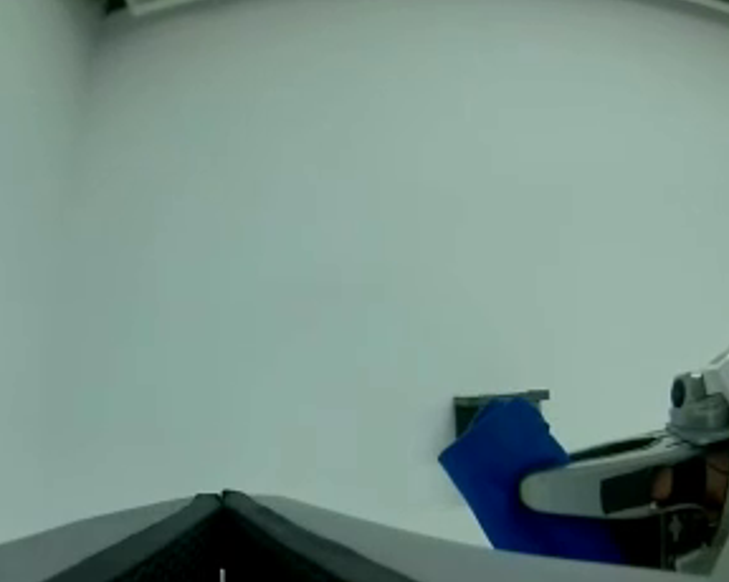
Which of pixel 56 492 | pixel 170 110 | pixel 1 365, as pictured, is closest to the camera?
pixel 1 365

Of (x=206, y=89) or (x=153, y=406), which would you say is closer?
(x=153, y=406)

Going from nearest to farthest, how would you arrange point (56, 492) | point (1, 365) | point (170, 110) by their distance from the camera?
point (1, 365) → point (56, 492) → point (170, 110)

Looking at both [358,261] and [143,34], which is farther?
[143,34]

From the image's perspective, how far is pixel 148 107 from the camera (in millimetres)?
1020

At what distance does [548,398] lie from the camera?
0.80 meters

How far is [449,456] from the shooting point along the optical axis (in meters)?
0.26

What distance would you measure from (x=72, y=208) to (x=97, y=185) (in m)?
0.11

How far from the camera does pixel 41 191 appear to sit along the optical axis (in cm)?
77.8

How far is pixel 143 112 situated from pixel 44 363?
0.85 m

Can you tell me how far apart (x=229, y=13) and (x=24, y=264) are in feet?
3.68

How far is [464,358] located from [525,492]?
27.14 inches

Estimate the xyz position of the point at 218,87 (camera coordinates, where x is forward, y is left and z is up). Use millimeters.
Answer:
(1054, 404, 644)

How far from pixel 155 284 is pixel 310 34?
947 mm

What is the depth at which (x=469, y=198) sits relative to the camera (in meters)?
1.01

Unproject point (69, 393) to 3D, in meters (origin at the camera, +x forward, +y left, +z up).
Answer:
(0.766, 0.741, -0.277)

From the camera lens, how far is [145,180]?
3.104 feet

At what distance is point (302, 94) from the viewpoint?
3.488 ft

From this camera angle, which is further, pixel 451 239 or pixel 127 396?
pixel 451 239

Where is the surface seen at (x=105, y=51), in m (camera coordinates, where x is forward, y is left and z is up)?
(1.084, 0.887, 0.950)

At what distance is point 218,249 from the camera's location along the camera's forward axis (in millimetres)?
912

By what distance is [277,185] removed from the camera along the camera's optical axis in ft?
3.20

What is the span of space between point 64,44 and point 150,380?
117.0cm
